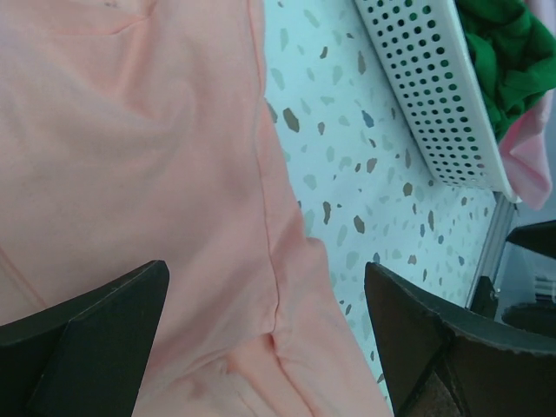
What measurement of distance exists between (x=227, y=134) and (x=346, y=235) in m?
0.145

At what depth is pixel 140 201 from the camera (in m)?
0.185

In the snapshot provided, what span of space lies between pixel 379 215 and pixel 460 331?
0.899 feet

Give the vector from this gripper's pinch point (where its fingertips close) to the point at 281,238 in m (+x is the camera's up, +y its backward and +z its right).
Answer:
(0.004, -0.101, 0.006)

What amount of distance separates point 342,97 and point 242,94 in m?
0.117

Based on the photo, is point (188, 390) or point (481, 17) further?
point (481, 17)

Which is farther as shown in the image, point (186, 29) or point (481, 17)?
point (481, 17)

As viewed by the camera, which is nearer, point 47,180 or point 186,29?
point 47,180

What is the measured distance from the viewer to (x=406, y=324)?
0.323 ft

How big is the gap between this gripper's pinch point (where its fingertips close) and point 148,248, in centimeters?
7.8

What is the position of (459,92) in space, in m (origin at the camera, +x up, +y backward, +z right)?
(0.105, -0.297, 0.155)

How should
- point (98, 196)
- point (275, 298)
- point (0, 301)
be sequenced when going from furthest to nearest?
point (275, 298)
point (98, 196)
point (0, 301)

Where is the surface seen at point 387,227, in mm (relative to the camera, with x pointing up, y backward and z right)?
(-16, -350, 108)

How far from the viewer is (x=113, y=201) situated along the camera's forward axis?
0.577 feet

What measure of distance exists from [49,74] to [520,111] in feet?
1.144

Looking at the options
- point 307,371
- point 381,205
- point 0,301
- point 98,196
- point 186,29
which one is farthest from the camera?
point 381,205

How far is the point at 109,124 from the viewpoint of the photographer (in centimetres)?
17.5

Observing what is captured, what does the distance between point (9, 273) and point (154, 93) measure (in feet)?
0.372

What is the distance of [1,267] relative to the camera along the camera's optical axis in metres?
0.146

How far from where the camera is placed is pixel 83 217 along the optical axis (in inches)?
6.57

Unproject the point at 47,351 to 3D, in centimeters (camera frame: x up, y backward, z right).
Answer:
(-3.0, -7.1, -5.0)

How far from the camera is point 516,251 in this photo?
63.2 centimetres

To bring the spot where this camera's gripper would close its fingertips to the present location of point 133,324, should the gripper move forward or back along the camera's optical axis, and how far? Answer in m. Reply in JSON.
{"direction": "back", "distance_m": 0.036}

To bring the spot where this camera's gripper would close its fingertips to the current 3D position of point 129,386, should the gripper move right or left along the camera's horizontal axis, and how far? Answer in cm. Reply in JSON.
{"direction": "left", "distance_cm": 4.3}

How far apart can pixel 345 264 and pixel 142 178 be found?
0.190 meters

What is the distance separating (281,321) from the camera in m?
0.236

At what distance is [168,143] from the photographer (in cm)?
19.5
